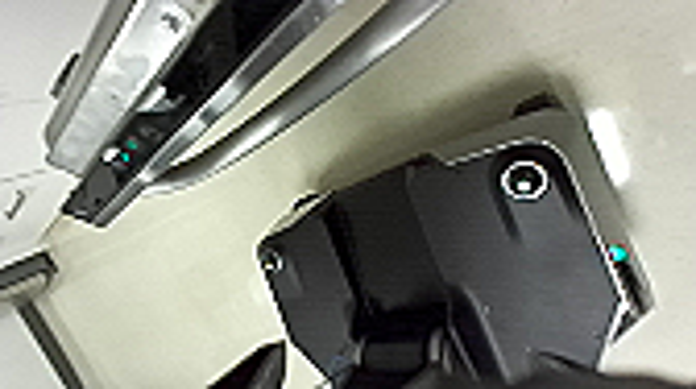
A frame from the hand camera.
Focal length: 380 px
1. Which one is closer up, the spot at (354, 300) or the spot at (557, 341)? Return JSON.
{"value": "spot at (557, 341)"}
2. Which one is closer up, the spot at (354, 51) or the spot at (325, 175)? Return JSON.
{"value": "spot at (354, 51)"}
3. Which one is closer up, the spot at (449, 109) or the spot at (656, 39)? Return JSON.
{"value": "spot at (656, 39)"}
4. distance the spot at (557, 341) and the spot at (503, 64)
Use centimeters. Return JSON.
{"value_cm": 50.1}
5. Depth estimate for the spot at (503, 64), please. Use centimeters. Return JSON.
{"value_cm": 72.4}
